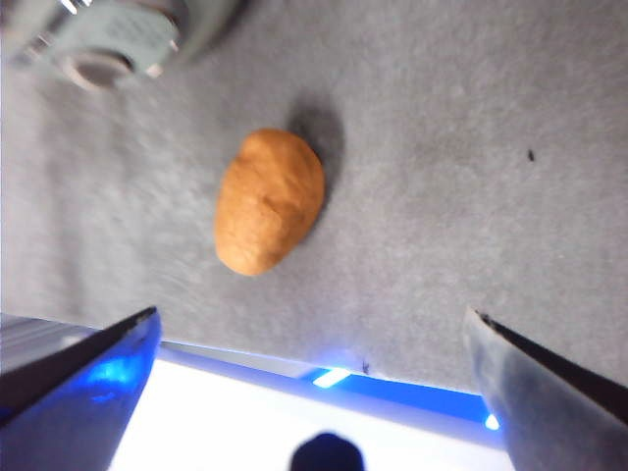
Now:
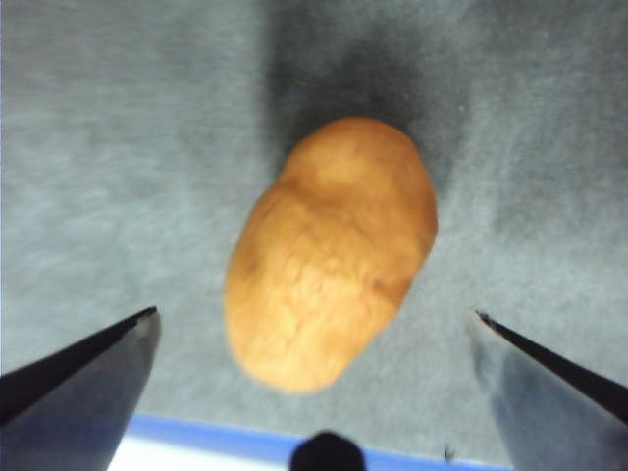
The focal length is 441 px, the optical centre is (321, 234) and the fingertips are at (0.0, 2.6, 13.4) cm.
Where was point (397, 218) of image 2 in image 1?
[273, 166]
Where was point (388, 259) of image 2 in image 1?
[269, 186]
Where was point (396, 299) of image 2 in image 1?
[280, 212]
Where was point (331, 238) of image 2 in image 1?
[244, 177]
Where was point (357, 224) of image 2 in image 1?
[256, 170]
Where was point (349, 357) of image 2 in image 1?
[262, 246]
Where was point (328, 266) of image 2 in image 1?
[242, 189]
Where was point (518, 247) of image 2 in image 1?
[378, 205]
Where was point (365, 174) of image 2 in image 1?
[260, 147]
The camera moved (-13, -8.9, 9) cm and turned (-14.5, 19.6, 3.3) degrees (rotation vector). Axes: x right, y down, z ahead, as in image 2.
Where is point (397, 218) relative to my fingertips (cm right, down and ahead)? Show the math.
Match in image 1: (273, 166)
Lens distortion: small
Without the rotation = (273, 166) rotated by (14.5, -19.6, -3.3) degrees = (87, 37)
Parallax in x = 87 - 397 = -310 px
Pixels from centre = 87 - 321 = -234 px
Depth = (focal length * move right - pixels from centre * move ahead) / parallax = (441 * (-13) - (-234) * 9) / (-310) = (-5733 - (-2106)) / (-310) = -3627 / (-310) = 11.7 cm
Right of the camera = (x - centre x) * depth / focal length = (397 - 321) * 11.7 / 441 = 2.0 cm
Down from the camera = (y - centre y) * depth / focal length = (218 - 234) * 11.7 / 441 = -0.4 cm
From the fingertips = (right, down, depth) - fingertips = (2.0, -0.4, 11.7) - (0.0, 2.6, 13.4) = (2.0, -3.0, -1.7) cm
Would closing now pinch that exact spot? no
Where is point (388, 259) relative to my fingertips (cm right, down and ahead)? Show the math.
Match in image 1: (269, 186)
Lens distortion: small
Without the rotation = (269, 186) rotated by (14.5, -19.6, -3.3) degrees = (85, 62)
Parallax in x = 85 - 388 = -303 px
Pixels from centre = 85 - 321 = -236 px
Depth = (focal length * move right - pixels from centre * move ahead) / parallax = (441 * (-13) - (-236) * 9) / (-303) = (-5733 - (-2124)) / (-303) = -3609 / (-303) = 11.9 cm
Right of the camera = (x - centre x) * depth / focal length = (388 - 321) * 11.9 / 441 = 1.8 cm
Down from the camera = (y - centre y) * depth / focal length = (259 - 234) * 11.9 / 441 = 0.7 cm
From the fingertips = (right, down, depth) - fingertips = (1.8, 0.7, 11.9) - (0.0, 2.6, 13.4) = (1.8, -1.9, -1.5) cm
Would closing now pinch that exact spot? no
